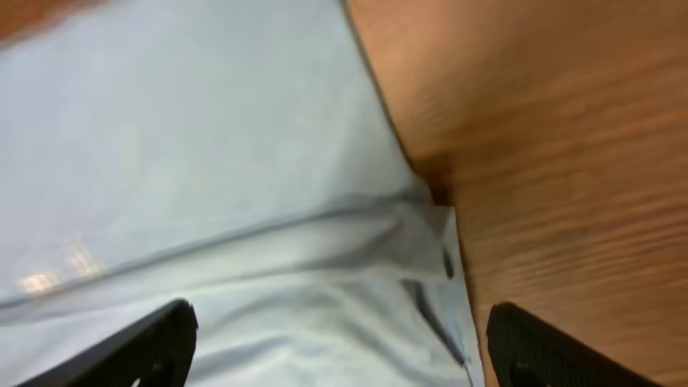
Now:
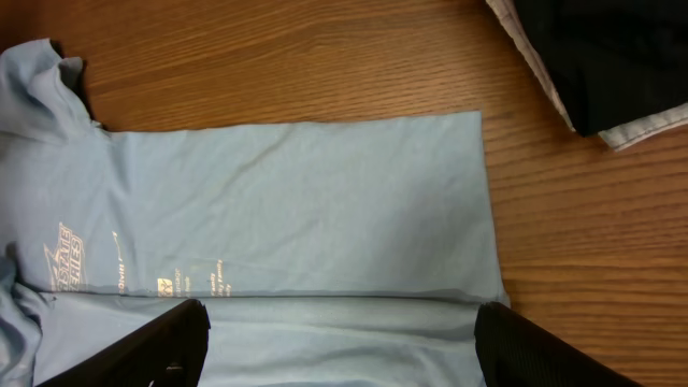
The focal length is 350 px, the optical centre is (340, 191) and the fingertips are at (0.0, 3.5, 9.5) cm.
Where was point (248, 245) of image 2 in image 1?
[94, 209]
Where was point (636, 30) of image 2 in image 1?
out of view
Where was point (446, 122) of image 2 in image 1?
out of view
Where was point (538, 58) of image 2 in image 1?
out of view
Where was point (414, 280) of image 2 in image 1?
[297, 195]
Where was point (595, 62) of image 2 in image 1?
out of view
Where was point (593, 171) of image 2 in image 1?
out of view
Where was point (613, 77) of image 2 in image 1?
out of view
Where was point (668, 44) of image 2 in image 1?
out of view
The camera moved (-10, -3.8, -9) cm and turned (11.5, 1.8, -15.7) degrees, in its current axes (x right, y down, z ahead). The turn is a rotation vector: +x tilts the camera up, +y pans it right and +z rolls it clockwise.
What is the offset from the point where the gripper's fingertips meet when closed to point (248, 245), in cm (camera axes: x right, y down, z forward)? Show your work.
Match in image 1: (94, 209)
Lens distortion: small
Corrected for the turn = (94, 209) rotated by (-11.5, -1.8, 15.7) degrees = (69, 209)
Disparity in x = 69 - 248 = -179 px
Pixels from centre = 69 - 340 = -271 px
Depth = (focal length × move right - pixels from centre × move ahead) / disparity = (350 × (-10) - (-271) × (-9)) / (-179) = (-3500 - 2439) / (-179) = -5939 / (-179) = 33.2 cm
Right of the camera = (x - centre x) × depth / focal length = (248 - 340) × 33.2 / 350 = -8.7 cm
Down from the camera = (y - centre y) × depth / focal length = (245 - 191) × 33.2 / 350 = 5.1 cm
From the fingertips = (right, down, depth) - fingertips = (-8.7, 5.1, 33.2) - (0.0, 3.5, 9.5) = (-8.7, 1.6, 23.7) cm
If I closed now, would that point be between the fingertips? no
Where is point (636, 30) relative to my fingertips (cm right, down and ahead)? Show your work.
Match in image 1: out of view, so can't triangulate
Depth ≈ 14.7 cm
Right of the camera ≈ 12.6 cm
Down from the camera ≈ -6.9 cm
From the fingertips = (right, down, depth) - fingertips = (12.6, -6.9, 14.7) - (0.0, 3.5, 9.5) = (12.6, -10.4, 5.2) cm
If I closed now, would that point be between the fingertips? no
